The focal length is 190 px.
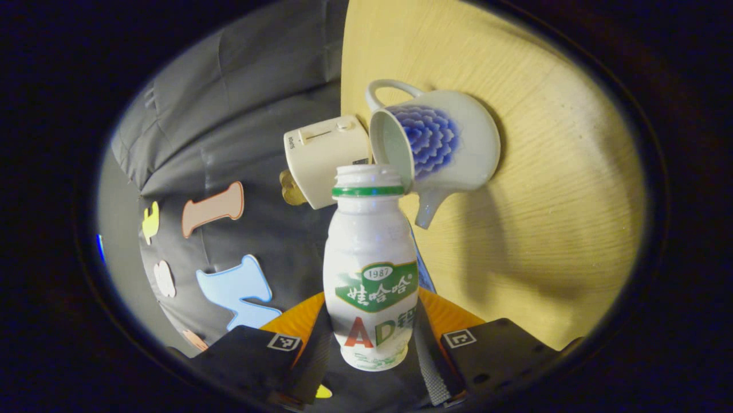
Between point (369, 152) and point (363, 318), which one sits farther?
point (369, 152)

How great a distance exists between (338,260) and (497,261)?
0.15 m

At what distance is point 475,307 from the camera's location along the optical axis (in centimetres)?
19.0

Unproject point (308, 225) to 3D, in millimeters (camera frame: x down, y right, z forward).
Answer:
(48, -173, 497)

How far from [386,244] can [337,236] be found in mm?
25

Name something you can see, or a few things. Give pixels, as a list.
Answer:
- wooden table [550, 229]

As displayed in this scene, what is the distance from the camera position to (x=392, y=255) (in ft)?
0.29

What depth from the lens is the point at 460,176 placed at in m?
0.11

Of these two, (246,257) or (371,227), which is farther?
(246,257)

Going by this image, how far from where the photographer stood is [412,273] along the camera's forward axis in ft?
0.31

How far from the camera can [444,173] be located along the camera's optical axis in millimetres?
111

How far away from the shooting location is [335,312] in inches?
3.70

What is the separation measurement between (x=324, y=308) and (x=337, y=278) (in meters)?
0.04

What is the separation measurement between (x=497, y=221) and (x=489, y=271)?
0.07 meters

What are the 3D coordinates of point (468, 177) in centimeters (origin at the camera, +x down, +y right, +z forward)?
(-2.5, 6.8, 11.4)

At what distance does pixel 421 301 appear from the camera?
107mm

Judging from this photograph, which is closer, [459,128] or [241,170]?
[459,128]

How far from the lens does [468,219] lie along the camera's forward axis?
0.17 metres
